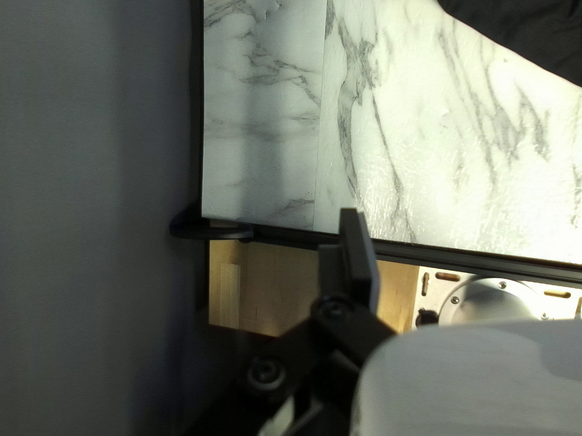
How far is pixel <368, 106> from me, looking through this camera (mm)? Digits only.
509
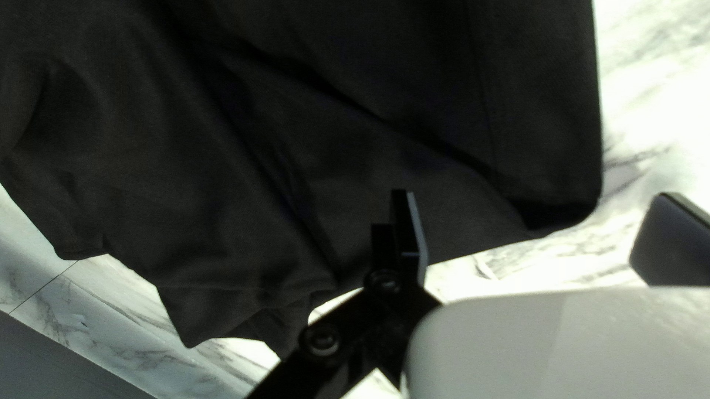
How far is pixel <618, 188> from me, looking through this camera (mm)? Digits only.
156
